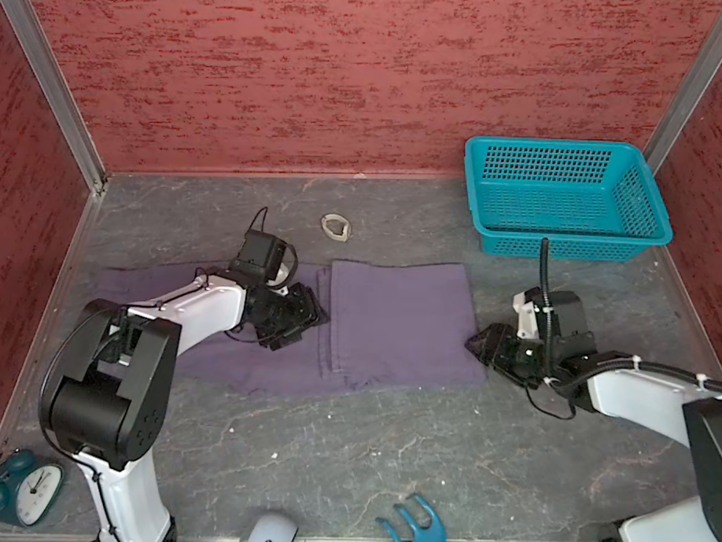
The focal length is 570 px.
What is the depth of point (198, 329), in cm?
61.7
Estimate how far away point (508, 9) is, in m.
0.969
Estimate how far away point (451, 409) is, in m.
0.914
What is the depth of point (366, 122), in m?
1.154
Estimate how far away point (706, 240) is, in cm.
106.2
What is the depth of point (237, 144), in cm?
120.8
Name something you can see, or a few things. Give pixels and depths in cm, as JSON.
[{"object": "teal plastic basket", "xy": [599, 201], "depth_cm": 122.9}, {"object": "beige rubber band", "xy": [345, 235], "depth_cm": 111.4}]
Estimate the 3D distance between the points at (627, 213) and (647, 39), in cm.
32.9
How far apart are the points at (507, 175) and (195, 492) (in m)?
0.848
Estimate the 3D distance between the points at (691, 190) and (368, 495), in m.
0.843
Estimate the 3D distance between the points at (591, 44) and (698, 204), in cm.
37.8
